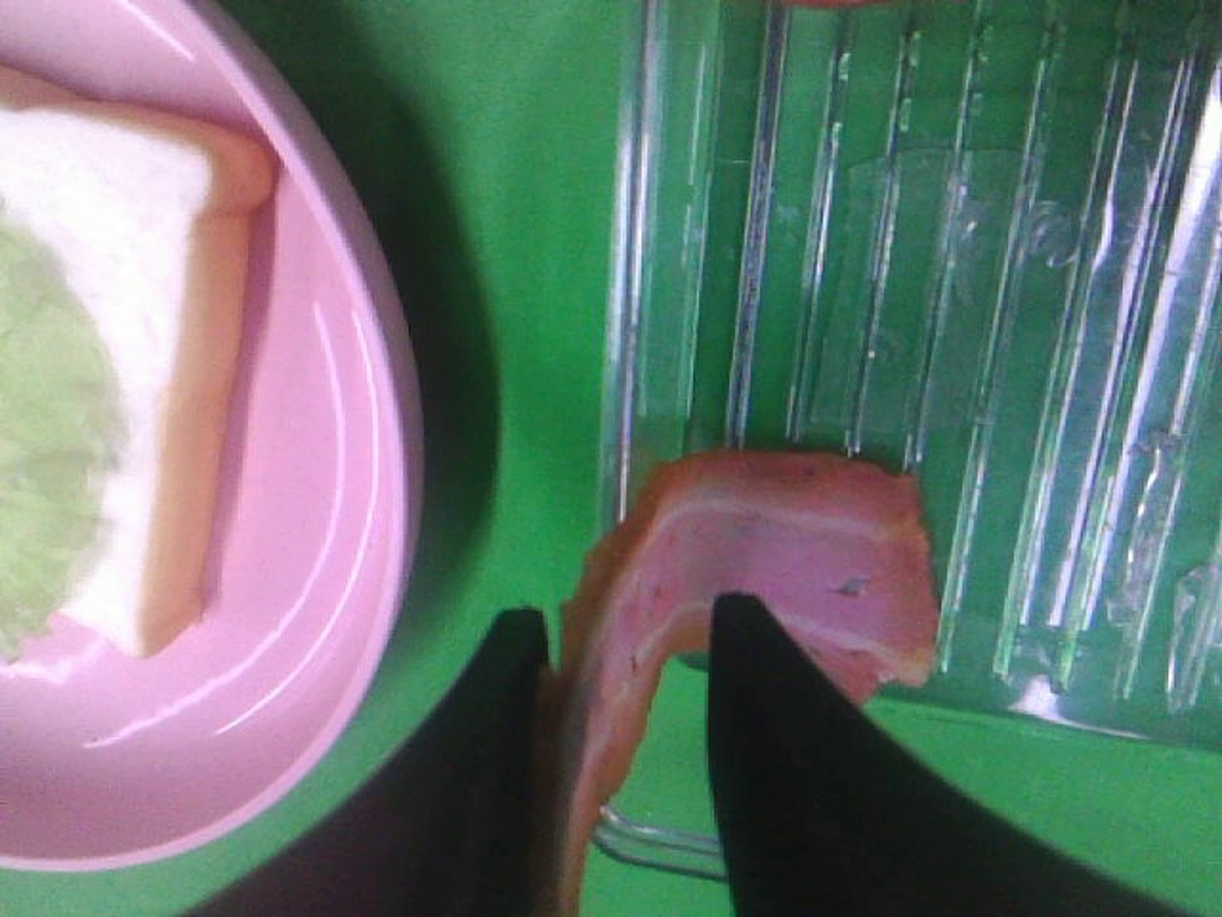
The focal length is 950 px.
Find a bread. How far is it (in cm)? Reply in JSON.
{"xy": [142, 199], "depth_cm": 16.5}
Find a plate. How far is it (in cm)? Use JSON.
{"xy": [134, 759], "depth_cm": 22.1}
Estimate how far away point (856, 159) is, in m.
0.166
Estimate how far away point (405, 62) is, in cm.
17.7
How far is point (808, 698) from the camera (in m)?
0.091
